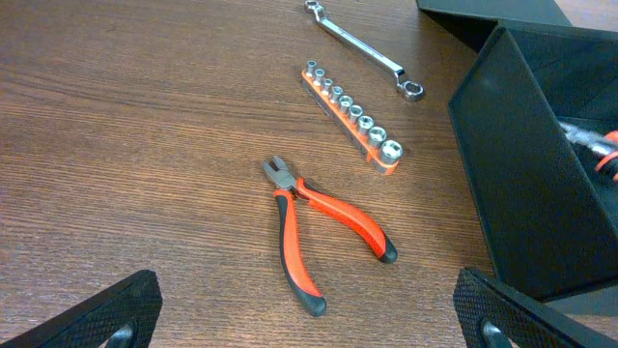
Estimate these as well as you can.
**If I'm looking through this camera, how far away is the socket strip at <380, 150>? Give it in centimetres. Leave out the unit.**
23.1

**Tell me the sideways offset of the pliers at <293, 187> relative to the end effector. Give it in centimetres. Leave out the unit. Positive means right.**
-1.1

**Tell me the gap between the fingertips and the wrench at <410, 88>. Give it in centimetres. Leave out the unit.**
24.5

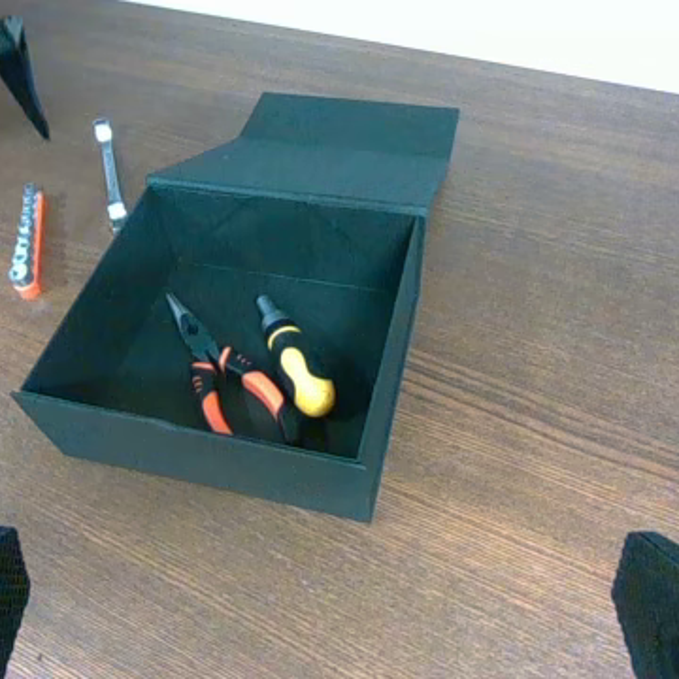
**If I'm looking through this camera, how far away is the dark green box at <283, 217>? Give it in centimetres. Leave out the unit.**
42.9

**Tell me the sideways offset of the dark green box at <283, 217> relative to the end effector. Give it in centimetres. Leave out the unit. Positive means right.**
-2.7

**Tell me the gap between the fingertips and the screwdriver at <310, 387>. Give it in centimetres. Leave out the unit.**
29.1

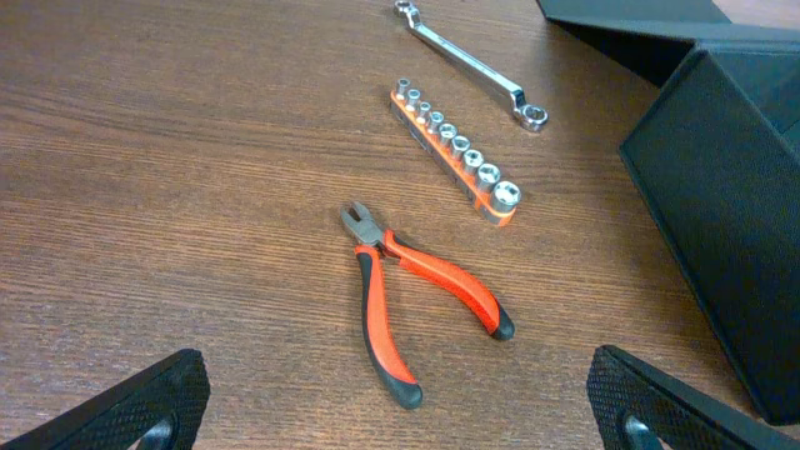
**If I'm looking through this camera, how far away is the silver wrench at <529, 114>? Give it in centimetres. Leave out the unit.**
28.9

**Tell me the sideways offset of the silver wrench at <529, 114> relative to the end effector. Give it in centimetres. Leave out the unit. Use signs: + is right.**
+9.2

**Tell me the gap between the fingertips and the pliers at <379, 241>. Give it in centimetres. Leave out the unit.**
12.3

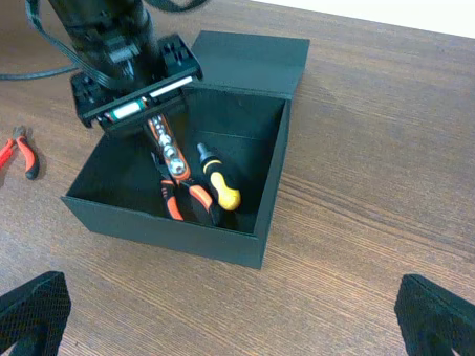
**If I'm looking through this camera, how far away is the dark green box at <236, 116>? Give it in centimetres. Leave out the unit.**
44.2

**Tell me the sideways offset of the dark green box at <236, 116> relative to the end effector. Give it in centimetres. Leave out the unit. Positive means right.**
+0.3

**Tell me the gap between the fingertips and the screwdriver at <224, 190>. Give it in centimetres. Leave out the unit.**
29.3

